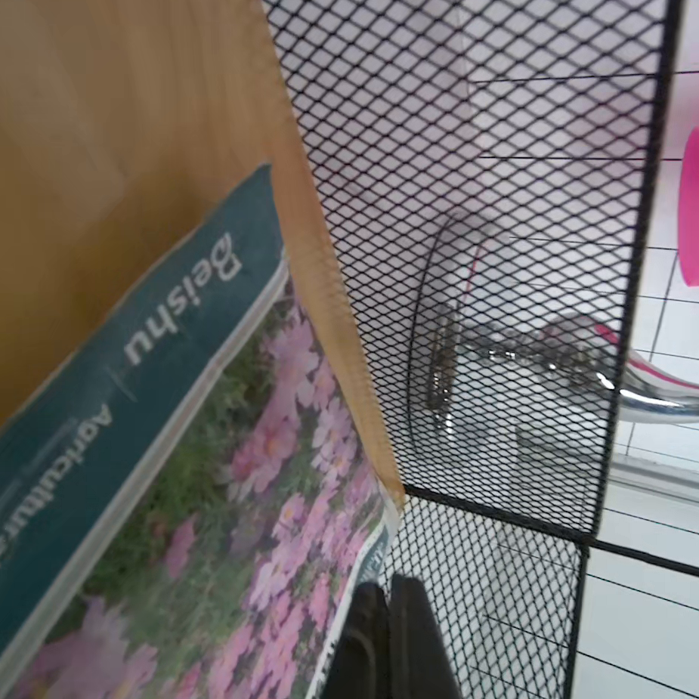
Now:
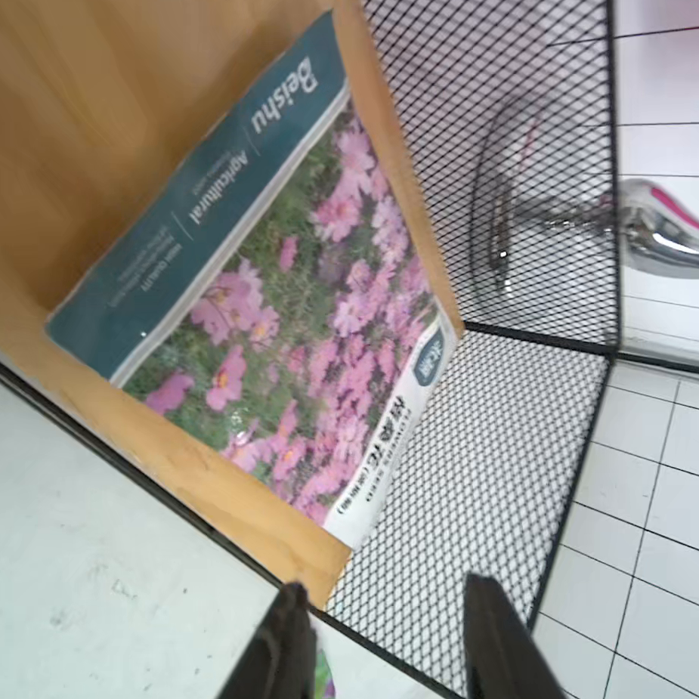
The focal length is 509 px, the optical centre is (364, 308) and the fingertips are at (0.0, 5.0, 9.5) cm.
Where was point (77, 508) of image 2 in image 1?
out of view
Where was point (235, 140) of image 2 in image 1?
[87, 392]
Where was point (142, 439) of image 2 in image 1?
out of view
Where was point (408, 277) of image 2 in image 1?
[353, 489]
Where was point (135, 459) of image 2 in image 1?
out of view
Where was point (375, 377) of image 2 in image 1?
[304, 634]
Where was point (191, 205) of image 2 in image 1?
out of view
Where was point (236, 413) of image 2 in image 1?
out of view
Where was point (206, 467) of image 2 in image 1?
out of view
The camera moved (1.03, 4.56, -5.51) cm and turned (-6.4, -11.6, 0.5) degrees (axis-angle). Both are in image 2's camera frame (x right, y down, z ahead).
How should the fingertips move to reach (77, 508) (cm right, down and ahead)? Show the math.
In image 1: out of view, so can't triangulate
Depth ≈ 14.1 cm
Right of the camera ≈ -8.0 cm
Down from the camera ≈ 5.2 cm
From the fingertips = (right, down, depth) - fingertips = (-8.0, 5.2, 14.1) - (0.0, 5.0, 9.5) = (-8.0, 0.2, 4.6) cm
Would the fingertips close on that exact spot? no
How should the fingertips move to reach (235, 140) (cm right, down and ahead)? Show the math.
In image 1: (87, 392)
Lens distortion: small
Corrected for the turn = (87, 392) rotated by (6.4, 11.6, -0.5) degrees = (212, 332)
Parallax in y = 332 - 140 = 192 px
Pixels from centre = 332 - 308 = 24 px
Depth = (focal length * move down - pixels from centre * move ahead) / parallax = (509 * 4.56 - 24 * (-5.51)) / 192 = (2321.04 - (-132.24)) / 192 = 2453.28 / 192 = 12.8 cm
Right of the camera ≈ -3.2 cm
Down from the camera ≈ -4.0 cm
From the fingertips = (right, down, depth) - fingertips = (-3.2, -4.0, 12.8) - (0.0, 5.0, 9.5) = (-3.2, -9.0, 3.3) cm
Would the fingertips close on that exact spot? no
